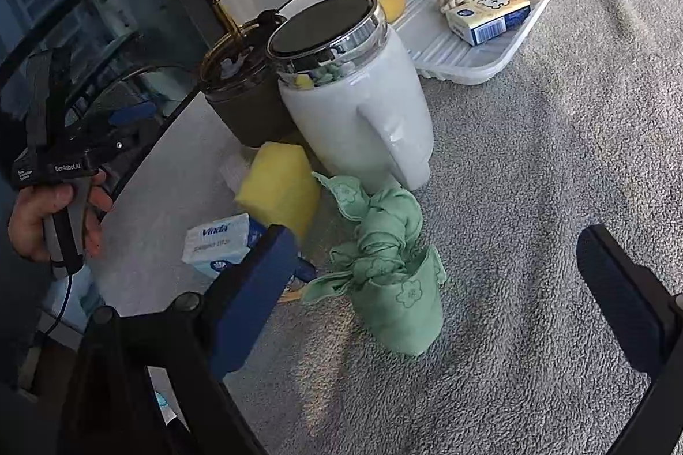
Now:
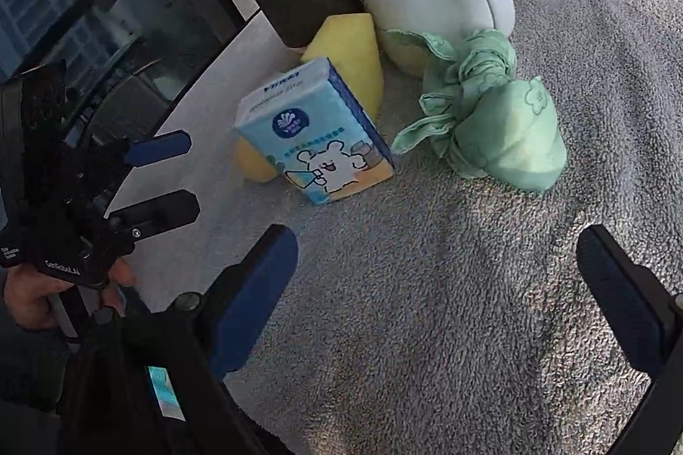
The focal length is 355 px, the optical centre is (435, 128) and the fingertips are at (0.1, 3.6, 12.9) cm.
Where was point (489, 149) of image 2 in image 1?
[372, 320]
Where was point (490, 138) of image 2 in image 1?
[371, 315]
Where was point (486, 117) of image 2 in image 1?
[366, 302]
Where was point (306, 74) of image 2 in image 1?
[232, 233]
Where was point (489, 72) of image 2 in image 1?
[378, 256]
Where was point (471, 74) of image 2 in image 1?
[364, 252]
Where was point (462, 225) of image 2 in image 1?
[360, 353]
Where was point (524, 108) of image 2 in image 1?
[395, 305]
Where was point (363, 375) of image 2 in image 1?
[282, 443]
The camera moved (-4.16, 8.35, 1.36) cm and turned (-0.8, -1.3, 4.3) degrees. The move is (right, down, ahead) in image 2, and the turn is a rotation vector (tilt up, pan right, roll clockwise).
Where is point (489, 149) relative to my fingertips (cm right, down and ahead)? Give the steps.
Match in image 1: (372, 320)
Lens distortion: too large to triangulate
Depth ≈ 13.5 cm
Right of the camera = (x − centre x) × depth ÷ focal length = (489 − 435) × 13.5 ÷ 355 = 2.1 cm
Down from the camera = (y − centre y) × depth ÷ focal length = (149 − 128) × 13.5 ÷ 355 = 0.8 cm
Offset = (right, down, depth) − fingertips = (2.1, 0.8, 13.5) − (0.1, 3.6, 12.9) = (2.0, -2.8, 0.6) cm
Would the fingertips close on that exact spot? no
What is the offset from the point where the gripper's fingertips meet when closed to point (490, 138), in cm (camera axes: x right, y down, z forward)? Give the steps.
Match in image 1: (371, 315)
Lens distortion: too large to triangulate
Depth ≈ 13.4 cm
Right of the camera = (x − centre x) × depth ÷ focal length = (490 − 435) × 13.4 ÷ 355 = 2.1 cm
Down from the camera = (y − centre y) × depth ÷ focal length = (138 − 128) × 13.4 ÷ 355 = 0.4 cm
Offset = (right, down, depth) − fingertips = (2.1, 0.4, 13.4) − (0.1, 3.6, 12.9) = (2.0, -3.2, 0.5) cm
Would the fingertips close on that exact spot? no
